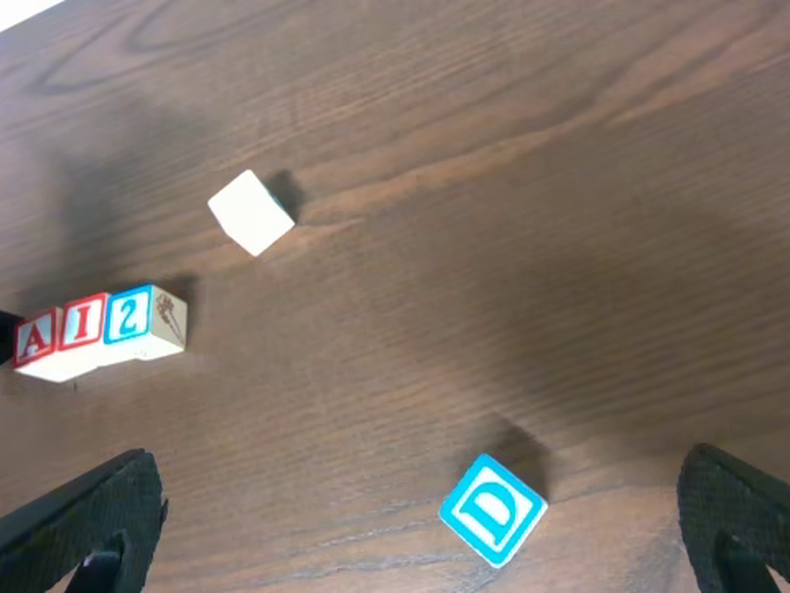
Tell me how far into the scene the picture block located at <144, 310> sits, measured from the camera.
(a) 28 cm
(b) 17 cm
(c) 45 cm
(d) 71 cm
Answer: (a)
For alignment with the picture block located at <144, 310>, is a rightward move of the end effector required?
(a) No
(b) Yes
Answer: (a)
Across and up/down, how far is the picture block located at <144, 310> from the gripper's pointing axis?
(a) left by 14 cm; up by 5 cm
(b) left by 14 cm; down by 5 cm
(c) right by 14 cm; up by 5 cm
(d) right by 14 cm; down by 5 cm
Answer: (b)
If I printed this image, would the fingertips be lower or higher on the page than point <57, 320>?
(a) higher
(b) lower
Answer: (b)
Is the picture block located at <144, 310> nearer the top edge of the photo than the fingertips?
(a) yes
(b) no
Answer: (a)
